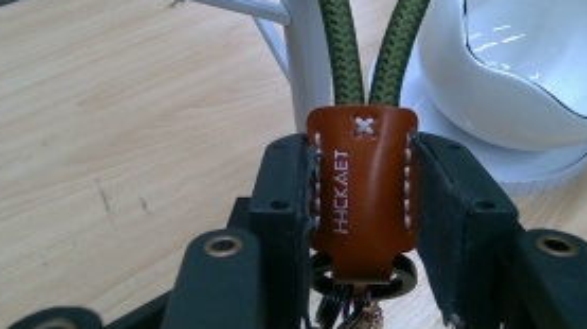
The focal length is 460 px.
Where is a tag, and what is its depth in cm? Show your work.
Position in the image: (363, 206)
Endpoints: (362, 107), (362, 283)
Size in pixels = 283 - 107 = 176 px
True size ≈ 3.6 cm
Distance from the camera = focal length · true size / size in pixels = 460 · 3.6 / 176 = 9.4 cm
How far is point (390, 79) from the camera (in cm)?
9.9
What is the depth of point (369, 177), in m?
0.094
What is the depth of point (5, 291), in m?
0.255
